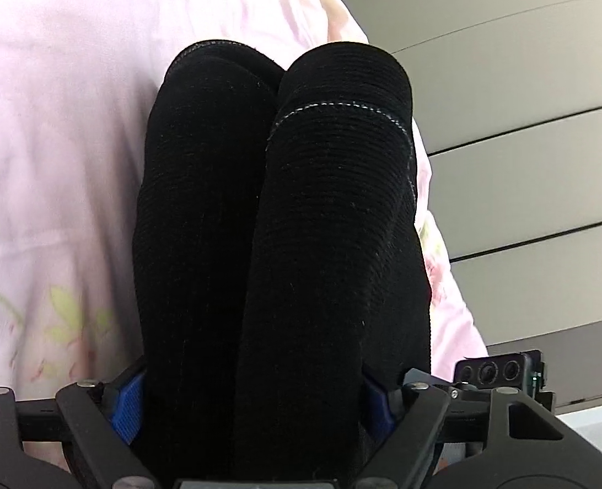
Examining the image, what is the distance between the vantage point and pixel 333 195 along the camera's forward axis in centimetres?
9.7

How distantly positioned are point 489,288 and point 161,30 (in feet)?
4.872

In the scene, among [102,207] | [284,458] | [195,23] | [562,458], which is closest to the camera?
[562,458]

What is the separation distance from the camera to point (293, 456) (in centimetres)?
9.5

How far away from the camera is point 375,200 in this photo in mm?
98

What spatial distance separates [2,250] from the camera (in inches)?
4.68

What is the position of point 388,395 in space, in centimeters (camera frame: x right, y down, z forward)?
(2.3, 3.8, 10.0)

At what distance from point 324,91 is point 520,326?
1601mm

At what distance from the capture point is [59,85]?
6.24 inches

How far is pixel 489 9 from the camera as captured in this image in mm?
1269

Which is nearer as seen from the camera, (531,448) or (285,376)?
(531,448)

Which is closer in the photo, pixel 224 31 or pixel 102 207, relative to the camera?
pixel 102 207

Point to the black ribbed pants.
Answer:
(281,233)

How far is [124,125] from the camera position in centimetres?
18.9

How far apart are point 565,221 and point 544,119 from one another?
371 millimetres

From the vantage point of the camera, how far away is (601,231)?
1.208 meters

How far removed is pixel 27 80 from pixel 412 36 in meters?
1.585

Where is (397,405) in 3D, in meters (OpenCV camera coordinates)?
(0.026, 0.041, 0.099)
